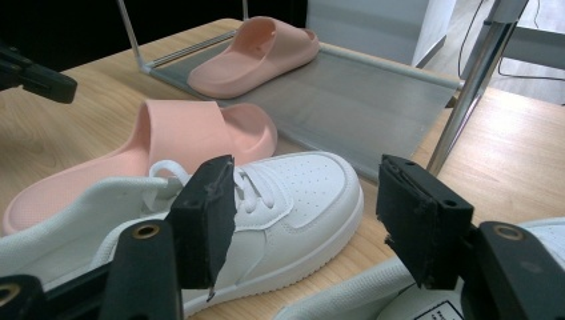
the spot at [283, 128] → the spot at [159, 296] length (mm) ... 322
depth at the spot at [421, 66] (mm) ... 1857
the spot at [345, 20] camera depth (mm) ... 1751
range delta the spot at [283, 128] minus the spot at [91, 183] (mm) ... 100
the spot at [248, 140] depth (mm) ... 313
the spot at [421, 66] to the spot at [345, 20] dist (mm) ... 576
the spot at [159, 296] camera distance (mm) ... 50
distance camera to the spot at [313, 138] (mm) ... 351
